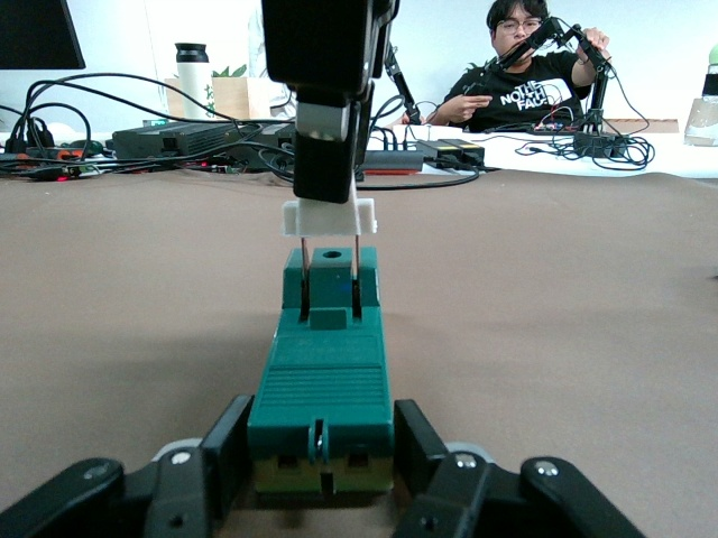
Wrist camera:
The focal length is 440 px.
greater camera distance (the green switch at 323,382, the counter at 562,336)	The counter
the white slider at 328,219 camera range	17.4 cm
point 194,233 distance from viewpoint	38.2 cm
deeper object, point 357,54 vs point 265,319	Point 265,319
